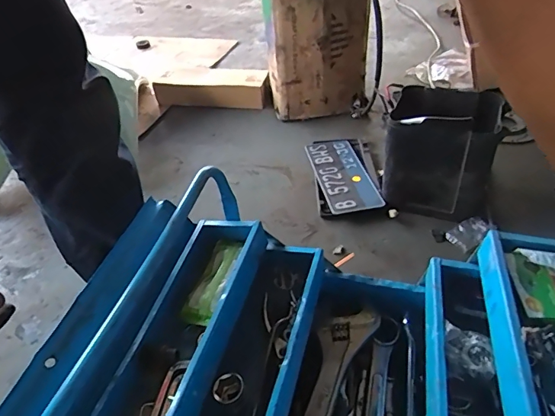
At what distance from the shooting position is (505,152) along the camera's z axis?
3.300ft

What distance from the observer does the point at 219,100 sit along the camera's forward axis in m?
1.287

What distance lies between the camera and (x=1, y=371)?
2.312 ft

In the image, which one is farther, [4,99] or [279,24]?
[279,24]

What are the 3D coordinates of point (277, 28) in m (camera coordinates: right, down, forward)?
(0.001, -0.437, 1.046)

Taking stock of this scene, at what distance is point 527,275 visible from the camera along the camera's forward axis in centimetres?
48.1

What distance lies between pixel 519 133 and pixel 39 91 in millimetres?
1002

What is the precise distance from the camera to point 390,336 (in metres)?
0.638

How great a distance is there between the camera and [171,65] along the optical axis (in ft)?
5.581

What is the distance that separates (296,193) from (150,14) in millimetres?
1705

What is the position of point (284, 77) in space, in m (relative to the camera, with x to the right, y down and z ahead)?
(0.019, -0.342, 1.122)

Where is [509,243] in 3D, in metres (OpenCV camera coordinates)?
(0.272, 0.041, 0.505)

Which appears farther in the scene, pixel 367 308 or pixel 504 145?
pixel 504 145

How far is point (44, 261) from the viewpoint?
2.876 ft

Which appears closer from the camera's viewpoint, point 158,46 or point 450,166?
point 450,166

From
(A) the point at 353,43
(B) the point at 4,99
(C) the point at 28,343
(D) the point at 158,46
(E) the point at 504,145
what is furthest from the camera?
(D) the point at 158,46

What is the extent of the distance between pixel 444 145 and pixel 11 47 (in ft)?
2.159

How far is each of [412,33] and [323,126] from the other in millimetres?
773

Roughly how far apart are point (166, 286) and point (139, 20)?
2052mm

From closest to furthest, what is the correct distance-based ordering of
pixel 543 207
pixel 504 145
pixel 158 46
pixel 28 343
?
pixel 28 343 < pixel 543 207 < pixel 504 145 < pixel 158 46

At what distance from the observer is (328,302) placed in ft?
2.113

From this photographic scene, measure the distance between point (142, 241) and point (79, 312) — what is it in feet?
0.436

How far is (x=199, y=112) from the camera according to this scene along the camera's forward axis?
130.0cm
